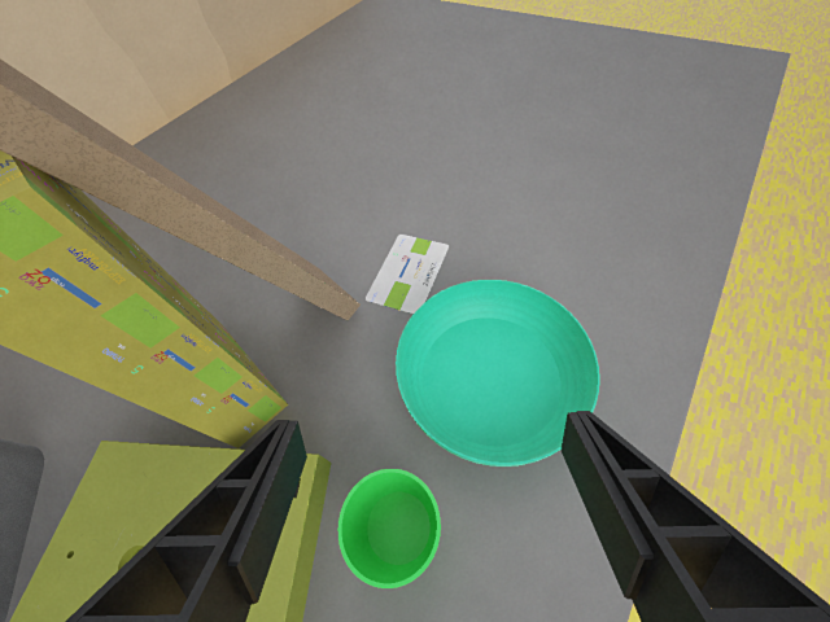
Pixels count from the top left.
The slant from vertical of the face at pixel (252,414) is 0 degrees.
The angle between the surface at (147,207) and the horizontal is 90 degrees.
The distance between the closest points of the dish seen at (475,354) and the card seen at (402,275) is 2.1 cm.
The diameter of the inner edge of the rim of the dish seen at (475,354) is 13.8 cm.
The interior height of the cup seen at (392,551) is 4.3 cm.
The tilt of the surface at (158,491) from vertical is 90 degrees.
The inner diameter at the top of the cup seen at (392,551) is 5.2 cm.
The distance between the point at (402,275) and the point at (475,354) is 10.5 cm.
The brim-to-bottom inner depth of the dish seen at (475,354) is 3.1 cm.
